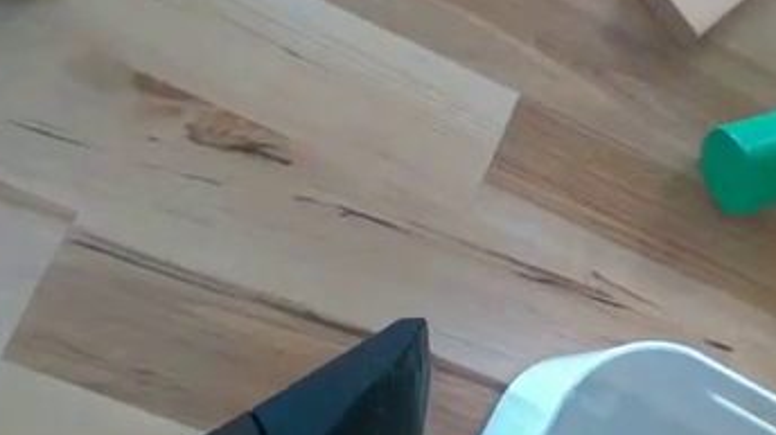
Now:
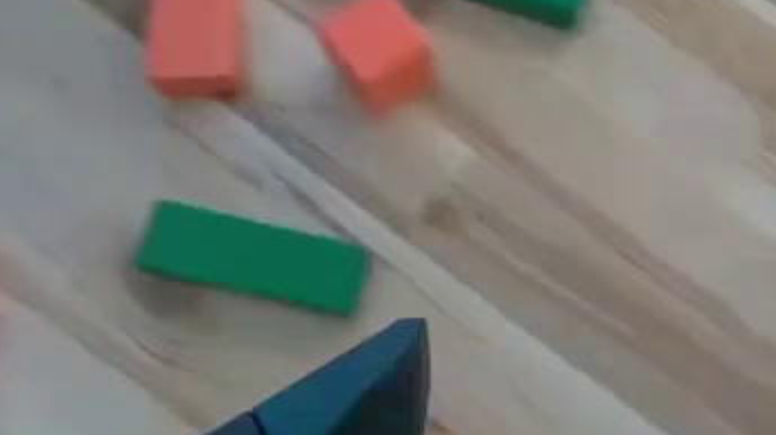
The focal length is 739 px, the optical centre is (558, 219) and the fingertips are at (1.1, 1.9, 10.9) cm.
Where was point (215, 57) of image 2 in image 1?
out of view
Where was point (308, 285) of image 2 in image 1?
out of view
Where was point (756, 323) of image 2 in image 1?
out of view
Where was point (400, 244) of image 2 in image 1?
out of view
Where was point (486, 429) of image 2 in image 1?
[246, 92]
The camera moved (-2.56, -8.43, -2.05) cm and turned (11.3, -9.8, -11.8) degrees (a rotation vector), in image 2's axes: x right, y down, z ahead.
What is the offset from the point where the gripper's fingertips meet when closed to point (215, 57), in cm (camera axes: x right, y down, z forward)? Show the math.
In image 1: out of view, so can't triangulate
Depth by eye ~ 27.1 cm
Right of the camera = (x - centre x) * depth / focal length = (215 - 558) * 27.1 / 739 = -12.6 cm
Down from the camera = (y - centre y) * depth / focal length = (57 - 219) * 27.1 / 739 = -5.9 cm
Offset = (right, down, depth) - fingertips = (-12.6, -5.9, 27.1) - (1.1, 1.9, 10.9) = (-13.7, -7.8, 16.2) cm
Would the fingertips close on that exact spot? no
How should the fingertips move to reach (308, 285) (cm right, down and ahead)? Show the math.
In image 1: out of view, so can't triangulate
Depth by eye ~ 25.6 cm
Right of the camera = (x - centre x) * depth / focal length = (308 - 558) * 25.6 / 739 = -8.7 cm
Down from the camera = (y - centre y) * depth / focal length = (285 - 219) * 25.6 / 739 = 2.3 cm
Offset = (right, down, depth) - fingertips = (-8.7, 2.3, 25.6) - (1.1, 1.9, 10.9) = (-9.8, 0.4, 14.7) cm
Would the fingertips close on that exact spot? no
